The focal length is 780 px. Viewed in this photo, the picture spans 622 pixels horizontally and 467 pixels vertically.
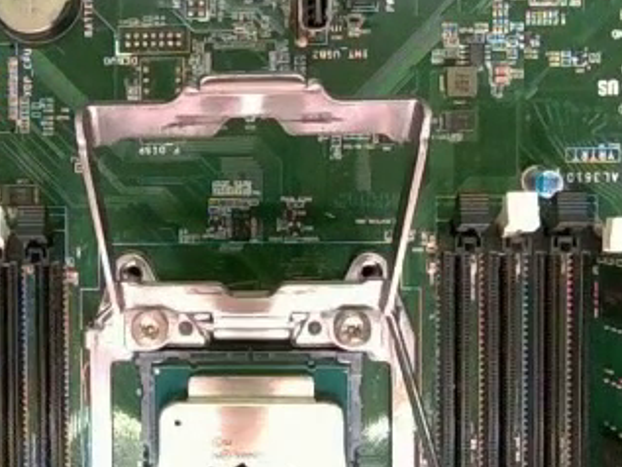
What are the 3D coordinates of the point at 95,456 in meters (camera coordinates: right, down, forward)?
(-0.051, 0.053, 0.181)

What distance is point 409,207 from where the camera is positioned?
17.8 centimetres

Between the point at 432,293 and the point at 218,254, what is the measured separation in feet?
0.166

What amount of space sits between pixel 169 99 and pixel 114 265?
0.041 m

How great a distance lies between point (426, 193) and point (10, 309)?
0.101 meters

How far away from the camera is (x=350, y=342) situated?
18.1 centimetres

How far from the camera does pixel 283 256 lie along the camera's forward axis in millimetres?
184

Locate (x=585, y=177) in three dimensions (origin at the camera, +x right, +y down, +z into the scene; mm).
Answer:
(63, -13, 189)

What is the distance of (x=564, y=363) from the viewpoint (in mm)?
187

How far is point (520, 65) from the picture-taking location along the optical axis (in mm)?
186

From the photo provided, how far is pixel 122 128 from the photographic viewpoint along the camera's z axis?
17.1 cm

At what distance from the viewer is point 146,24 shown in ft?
0.586

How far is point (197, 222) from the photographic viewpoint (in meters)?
0.182

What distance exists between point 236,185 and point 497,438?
84 mm

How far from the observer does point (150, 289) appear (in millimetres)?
172

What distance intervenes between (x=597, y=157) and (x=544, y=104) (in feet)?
0.057

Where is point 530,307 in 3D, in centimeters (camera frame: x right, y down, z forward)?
(4.9, 1.7, 18.6)

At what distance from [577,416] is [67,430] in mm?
118
